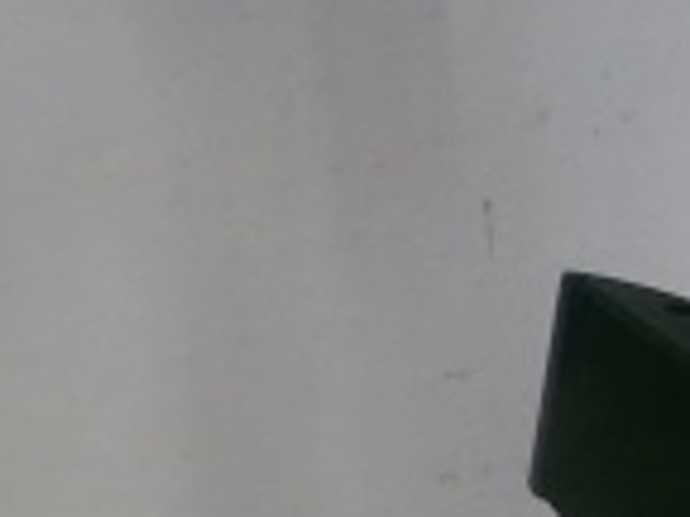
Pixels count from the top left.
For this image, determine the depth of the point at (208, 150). approximately 0.271 metres
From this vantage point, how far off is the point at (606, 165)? approximately 0.295 metres
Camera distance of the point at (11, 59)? approximately 0.259 metres
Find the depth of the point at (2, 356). approximately 0.260 metres
